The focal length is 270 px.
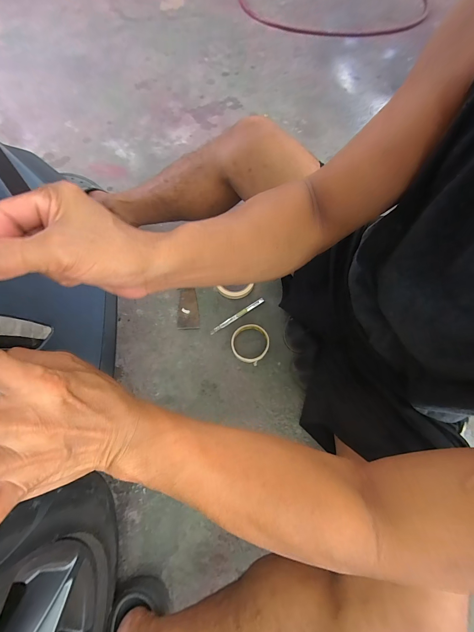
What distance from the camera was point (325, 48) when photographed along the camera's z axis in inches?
43.41

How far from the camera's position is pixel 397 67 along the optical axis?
3.408 ft

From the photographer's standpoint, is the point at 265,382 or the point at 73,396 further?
the point at 265,382

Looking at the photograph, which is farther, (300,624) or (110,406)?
(300,624)

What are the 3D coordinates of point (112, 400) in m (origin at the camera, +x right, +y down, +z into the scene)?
(-0.099, 0.067, 0.215)

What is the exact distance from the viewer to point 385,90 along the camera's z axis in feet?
3.185

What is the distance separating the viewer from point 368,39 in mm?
1156

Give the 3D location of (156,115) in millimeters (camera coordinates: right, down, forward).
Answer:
(-277, -694, 934)

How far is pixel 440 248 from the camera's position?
24.4cm

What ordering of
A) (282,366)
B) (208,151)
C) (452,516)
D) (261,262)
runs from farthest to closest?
(282,366)
(208,151)
(261,262)
(452,516)

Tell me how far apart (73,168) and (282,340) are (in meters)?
0.813

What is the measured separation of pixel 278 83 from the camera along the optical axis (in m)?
1.002

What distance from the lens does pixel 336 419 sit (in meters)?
0.492

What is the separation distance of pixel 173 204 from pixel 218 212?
0.099m

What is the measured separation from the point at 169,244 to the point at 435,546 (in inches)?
10.90

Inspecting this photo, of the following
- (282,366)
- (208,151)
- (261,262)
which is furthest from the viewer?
(282,366)

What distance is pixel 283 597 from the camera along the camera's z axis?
0.335 m

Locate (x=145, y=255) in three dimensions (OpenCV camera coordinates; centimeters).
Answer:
(-7.1, -4.7, 20.9)

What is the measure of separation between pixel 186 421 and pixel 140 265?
0.443ft

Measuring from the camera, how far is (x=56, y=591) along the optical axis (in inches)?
12.09

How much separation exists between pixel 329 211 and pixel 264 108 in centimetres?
90.1

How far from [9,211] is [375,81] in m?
1.338
